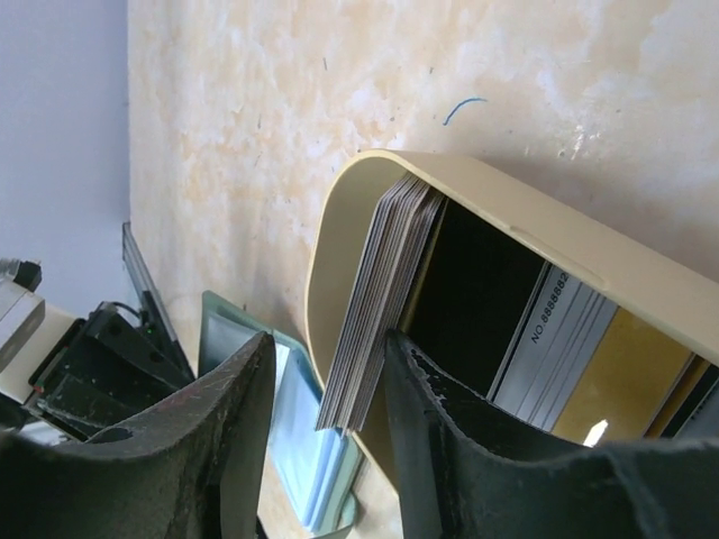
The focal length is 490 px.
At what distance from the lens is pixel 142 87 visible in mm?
636

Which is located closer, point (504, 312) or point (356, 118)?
point (504, 312)

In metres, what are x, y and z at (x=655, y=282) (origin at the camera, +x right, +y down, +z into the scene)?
(0.061, 0.003, 0.102)

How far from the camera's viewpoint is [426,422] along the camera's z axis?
0.268 ft

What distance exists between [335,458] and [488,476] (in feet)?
0.746

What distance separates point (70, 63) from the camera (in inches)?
27.64

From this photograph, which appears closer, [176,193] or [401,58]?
[401,58]

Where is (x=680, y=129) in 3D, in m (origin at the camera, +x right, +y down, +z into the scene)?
(0.079, -0.034, 0.121)

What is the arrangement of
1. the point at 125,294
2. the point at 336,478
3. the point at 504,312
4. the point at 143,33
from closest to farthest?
1. the point at 504,312
2. the point at 336,478
3. the point at 143,33
4. the point at 125,294

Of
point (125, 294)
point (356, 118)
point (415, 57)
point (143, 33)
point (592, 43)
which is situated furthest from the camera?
point (125, 294)

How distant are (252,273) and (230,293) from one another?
0.191 ft

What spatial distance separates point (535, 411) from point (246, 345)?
0.091 m

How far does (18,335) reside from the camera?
0.250m

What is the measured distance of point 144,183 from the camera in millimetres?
675

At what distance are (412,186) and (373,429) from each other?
83 mm

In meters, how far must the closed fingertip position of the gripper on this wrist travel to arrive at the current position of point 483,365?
0.053

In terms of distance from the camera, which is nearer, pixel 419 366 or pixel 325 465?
pixel 419 366

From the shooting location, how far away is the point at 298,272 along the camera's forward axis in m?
0.300

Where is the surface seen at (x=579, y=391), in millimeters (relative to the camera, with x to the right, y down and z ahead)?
(63, 35, 142)

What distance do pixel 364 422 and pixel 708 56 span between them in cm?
13.9

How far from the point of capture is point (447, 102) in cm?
18.5

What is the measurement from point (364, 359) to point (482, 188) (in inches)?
2.55

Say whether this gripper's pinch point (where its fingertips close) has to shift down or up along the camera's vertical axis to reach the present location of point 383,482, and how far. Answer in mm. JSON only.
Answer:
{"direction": "down", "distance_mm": 86}

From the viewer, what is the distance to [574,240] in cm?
11.0

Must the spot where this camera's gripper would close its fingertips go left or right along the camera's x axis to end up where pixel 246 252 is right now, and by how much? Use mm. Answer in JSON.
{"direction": "left", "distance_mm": 78}

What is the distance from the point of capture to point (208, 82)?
41.1 cm

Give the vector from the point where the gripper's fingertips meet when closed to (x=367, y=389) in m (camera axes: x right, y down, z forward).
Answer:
(0.012, 0.018, 0.011)
